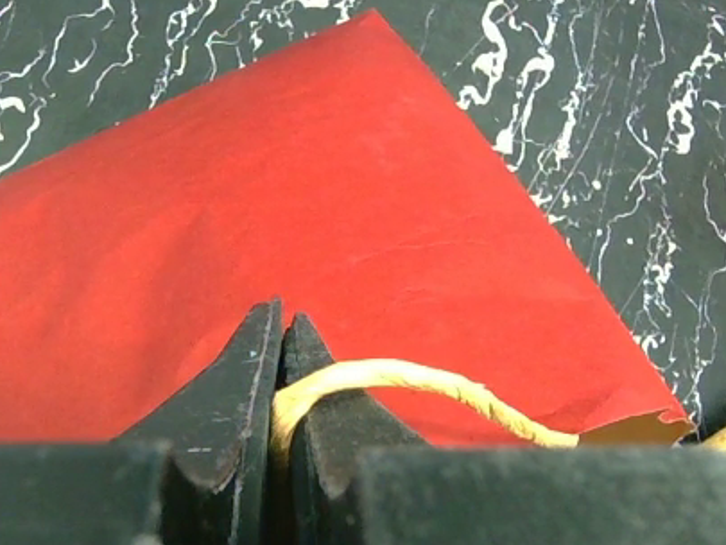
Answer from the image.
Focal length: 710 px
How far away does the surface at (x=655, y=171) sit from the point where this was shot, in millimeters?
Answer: 563 mm.
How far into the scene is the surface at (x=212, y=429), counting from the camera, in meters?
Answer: 0.084 m.
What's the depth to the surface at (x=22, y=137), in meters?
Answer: 0.413 m.
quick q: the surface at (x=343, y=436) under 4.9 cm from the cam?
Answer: Nope.
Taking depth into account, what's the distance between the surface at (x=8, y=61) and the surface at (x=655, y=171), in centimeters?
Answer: 47.5 cm.
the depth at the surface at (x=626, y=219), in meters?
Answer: 0.548 m.
